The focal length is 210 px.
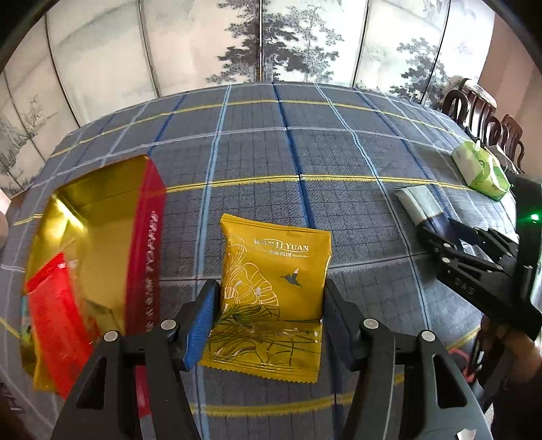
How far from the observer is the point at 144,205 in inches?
5.94

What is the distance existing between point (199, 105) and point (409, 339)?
0.45 meters

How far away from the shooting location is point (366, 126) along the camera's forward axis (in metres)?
0.31

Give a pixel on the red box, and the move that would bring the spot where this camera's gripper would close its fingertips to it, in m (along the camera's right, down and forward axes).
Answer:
(146,237), offset (-0.100, -0.029, 0.017)

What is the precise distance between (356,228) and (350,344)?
0.15 meters

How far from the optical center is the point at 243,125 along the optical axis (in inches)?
11.39

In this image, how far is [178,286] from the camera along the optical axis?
16.1cm

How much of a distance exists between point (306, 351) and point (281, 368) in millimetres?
16

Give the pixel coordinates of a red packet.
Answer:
(54, 314)

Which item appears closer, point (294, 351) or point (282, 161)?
point (294, 351)

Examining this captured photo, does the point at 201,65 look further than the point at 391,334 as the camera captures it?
Yes

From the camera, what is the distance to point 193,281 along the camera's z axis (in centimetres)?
16.4

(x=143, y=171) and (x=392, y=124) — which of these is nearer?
(x=143, y=171)

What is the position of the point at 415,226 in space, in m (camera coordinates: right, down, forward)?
(0.165, -0.004, 0.197)

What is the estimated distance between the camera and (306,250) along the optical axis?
11.4 centimetres

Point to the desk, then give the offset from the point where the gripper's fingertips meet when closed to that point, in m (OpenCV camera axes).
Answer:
[271, 152], offset (0.002, -0.133, 0.121)

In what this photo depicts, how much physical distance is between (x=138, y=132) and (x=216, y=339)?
1.231 ft

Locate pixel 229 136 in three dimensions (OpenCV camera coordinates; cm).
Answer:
(-5.7, -13.4, 27.3)

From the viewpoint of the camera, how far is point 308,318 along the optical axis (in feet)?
0.33

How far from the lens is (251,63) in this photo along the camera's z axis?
67.1 centimetres

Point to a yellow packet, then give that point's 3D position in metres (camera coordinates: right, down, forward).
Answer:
[274,270], at (0.002, 0.021, 0.108)
